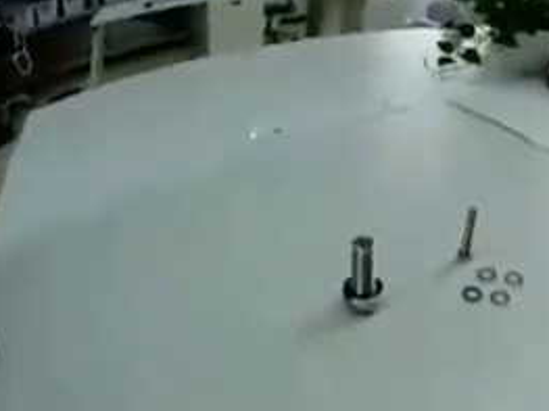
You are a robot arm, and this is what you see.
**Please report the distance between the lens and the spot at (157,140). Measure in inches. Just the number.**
28.8

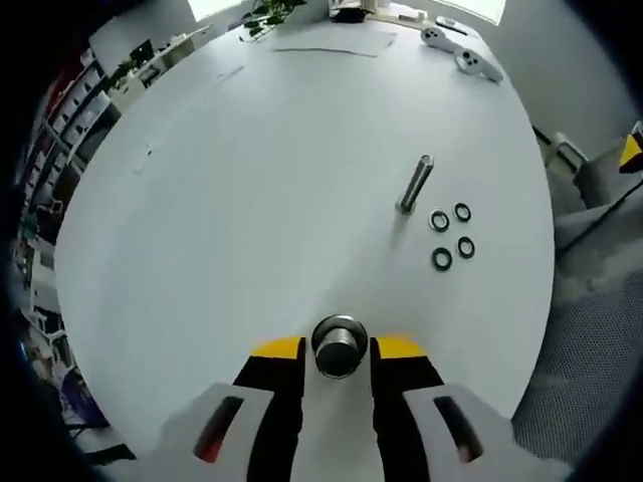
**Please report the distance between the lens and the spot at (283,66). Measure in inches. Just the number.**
10.6

